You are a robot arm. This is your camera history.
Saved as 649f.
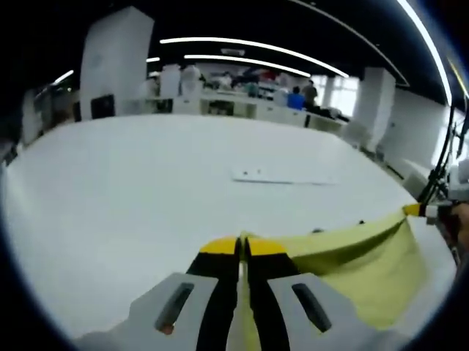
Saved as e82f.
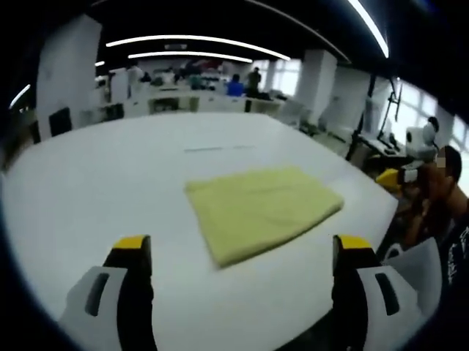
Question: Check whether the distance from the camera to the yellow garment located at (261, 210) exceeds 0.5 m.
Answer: no

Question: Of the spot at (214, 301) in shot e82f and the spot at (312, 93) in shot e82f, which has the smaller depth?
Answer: spot at (214, 301) in shot e82f

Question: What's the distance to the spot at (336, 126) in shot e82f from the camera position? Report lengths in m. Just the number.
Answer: 3.827

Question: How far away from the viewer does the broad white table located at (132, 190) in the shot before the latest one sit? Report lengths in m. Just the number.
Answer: 0.235

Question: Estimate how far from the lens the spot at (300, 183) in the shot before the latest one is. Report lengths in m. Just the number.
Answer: 0.330

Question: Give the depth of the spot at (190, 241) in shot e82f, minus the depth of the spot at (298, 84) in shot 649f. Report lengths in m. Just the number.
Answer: -4.975

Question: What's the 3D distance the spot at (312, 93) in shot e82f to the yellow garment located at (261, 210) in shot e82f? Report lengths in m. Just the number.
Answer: 4.567

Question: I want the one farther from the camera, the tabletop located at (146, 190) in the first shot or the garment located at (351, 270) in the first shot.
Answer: tabletop

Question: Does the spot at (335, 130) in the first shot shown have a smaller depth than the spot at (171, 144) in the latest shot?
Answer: no

